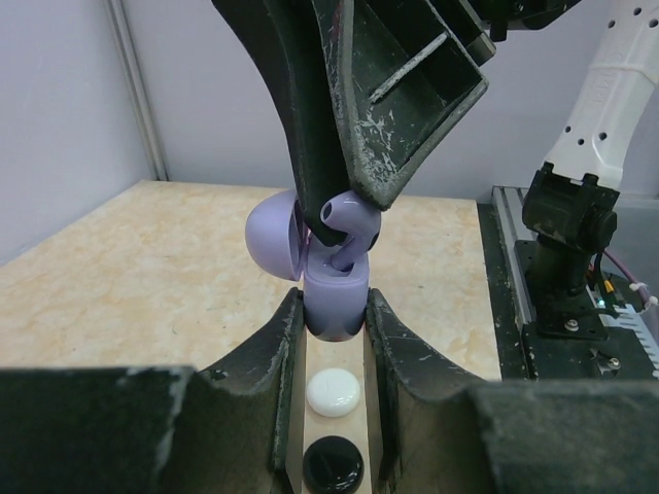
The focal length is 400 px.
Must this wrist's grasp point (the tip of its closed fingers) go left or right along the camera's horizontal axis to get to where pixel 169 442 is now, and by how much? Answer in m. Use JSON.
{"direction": "left", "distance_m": 0.016}

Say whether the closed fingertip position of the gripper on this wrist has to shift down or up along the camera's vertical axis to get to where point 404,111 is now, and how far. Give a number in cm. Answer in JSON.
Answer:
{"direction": "up", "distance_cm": 6.2}

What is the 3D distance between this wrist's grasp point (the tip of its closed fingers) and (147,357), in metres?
0.363

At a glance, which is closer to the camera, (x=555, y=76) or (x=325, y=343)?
(x=325, y=343)

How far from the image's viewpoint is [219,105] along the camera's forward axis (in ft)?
2.671

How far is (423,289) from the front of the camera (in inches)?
20.40

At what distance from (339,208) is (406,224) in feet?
1.883

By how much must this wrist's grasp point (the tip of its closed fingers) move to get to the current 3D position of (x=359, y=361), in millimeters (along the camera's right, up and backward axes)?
(25, -100, -269)

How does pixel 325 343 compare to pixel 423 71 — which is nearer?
pixel 423 71

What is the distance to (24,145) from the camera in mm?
627

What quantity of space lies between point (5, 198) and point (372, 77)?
27.83 inches

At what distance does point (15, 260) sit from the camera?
611 millimetres

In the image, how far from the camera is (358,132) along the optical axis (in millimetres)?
105

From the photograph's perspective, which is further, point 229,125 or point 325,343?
point 229,125

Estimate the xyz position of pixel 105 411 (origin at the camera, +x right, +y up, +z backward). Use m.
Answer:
(-0.018, -0.013, -0.032)

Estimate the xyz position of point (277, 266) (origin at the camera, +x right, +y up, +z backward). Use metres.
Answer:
(-0.017, -0.005, -0.120)

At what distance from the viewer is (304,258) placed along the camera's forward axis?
0.416 feet

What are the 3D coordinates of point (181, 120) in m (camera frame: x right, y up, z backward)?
(-0.326, 0.270, -0.853)

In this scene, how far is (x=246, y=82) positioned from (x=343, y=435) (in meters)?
0.670

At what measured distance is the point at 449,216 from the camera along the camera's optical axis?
2.250 ft

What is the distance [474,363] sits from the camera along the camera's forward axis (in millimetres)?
410

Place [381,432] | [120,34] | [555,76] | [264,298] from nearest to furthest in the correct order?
[381,432] < [264,298] < [555,76] < [120,34]

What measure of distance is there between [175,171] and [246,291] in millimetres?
526

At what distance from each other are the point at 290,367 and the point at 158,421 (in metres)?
0.061

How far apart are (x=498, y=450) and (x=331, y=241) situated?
0.279 ft

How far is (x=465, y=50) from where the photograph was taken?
0.148 m

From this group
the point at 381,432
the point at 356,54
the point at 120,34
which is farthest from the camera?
the point at 120,34
